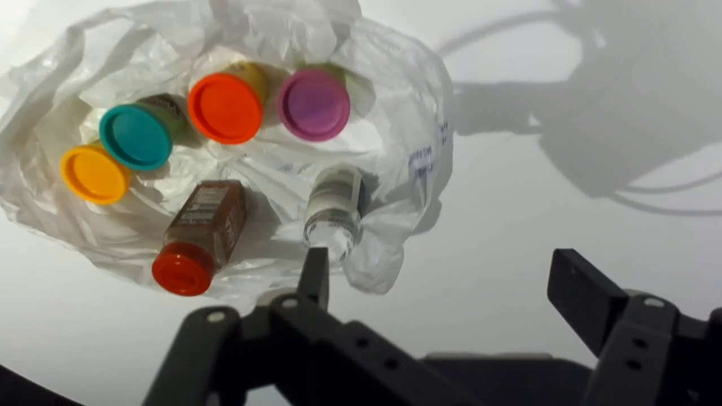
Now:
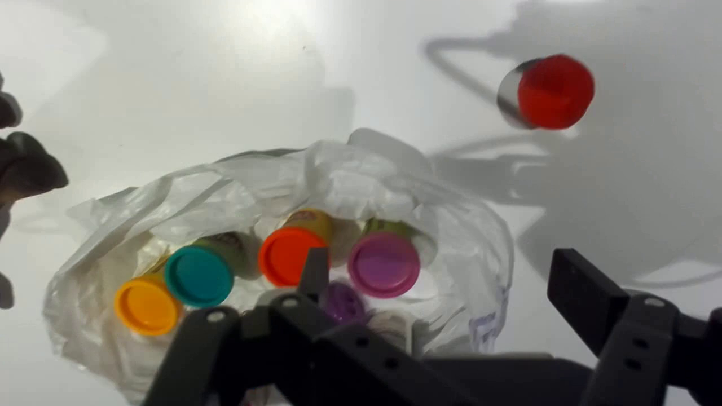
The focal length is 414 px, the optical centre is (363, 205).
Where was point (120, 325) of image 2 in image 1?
[74, 197]
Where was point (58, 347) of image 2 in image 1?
[12, 215]
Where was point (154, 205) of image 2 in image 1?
[72, 65]
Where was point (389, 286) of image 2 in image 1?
[324, 129]
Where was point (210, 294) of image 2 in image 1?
[151, 157]
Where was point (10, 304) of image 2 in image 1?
out of view
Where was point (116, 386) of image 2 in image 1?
[77, 249]
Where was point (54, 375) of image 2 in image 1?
[37, 263]
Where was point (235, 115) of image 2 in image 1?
out of view
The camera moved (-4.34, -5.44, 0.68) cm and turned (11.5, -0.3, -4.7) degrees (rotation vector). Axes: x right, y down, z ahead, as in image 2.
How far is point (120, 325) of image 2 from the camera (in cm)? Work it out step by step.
Same point in image 1: (74, 197)
Lens distortion: small
Corrected for the turn = (74, 197) rotated by (-11.5, 0.3, 4.7) degrees = (72, 257)
Shift in y = 257 − 325 = -68 px
Pixels from centre = 257 − 205 = 52 px
Depth = (focal length × move down − pixels from centre × move ahead) / shift = (414 × (-5.44) − 52 × 0.68) / (-68) = (-2252.16 − 35.36) / (-68) = -2287.52 / (-68) = 33.6 cm
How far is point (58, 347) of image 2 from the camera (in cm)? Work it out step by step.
Same point in image 1: (12, 215)
Lens distortion: small
Corrected for the turn = (12, 215) rotated by (-11.5, 0.3, 4.7) degrees = (6, 270)
Shift in y = 270 − 347 = -77 px
Pixels from centre = 270 − 205 = 65 px
Depth = (focal length × move down − pixels from centre × move ahead) / shift = (414 × (-5.44) − 65 × 0.68) / (-77) = (-2252.16 − 44.2) / (-77) = -2296.36 / (-77) = 29.8 cm
